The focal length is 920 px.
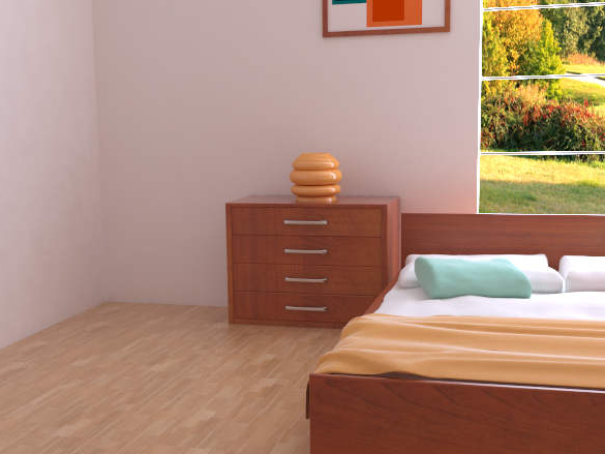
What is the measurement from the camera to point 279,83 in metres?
4.87

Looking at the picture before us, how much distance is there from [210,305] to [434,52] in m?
1.82

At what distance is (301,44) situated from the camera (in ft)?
15.8

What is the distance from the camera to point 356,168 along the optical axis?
15.8 feet

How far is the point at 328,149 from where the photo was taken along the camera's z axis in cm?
485

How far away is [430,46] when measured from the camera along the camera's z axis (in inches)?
183

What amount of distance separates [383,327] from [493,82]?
12.9 feet

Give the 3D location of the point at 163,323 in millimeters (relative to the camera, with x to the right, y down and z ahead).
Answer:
(-716, 497, 4693)

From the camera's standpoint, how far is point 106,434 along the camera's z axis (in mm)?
3027

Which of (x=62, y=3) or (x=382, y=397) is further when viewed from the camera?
(x=62, y=3)

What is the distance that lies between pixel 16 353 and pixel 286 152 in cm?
175

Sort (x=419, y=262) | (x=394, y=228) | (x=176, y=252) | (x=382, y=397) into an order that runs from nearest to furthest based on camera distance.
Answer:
(x=382, y=397), (x=419, y=262), (x=394, y=228), (x=176, y=252)

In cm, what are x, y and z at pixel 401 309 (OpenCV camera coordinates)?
(37, 31, 346)

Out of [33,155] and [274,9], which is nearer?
[33,155]

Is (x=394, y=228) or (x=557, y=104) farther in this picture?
(x=557, y=104)

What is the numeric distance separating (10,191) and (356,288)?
5.62 ft

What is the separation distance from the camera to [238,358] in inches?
157

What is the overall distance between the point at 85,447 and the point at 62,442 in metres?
0.10

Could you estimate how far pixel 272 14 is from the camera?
4.83 meters

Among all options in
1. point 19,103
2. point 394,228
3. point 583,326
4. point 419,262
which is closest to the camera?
point 583,326

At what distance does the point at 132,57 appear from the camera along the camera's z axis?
16.6 feet

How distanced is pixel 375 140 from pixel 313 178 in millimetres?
462

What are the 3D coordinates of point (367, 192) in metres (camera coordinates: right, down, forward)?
(0.34, -0.18, 4.82)
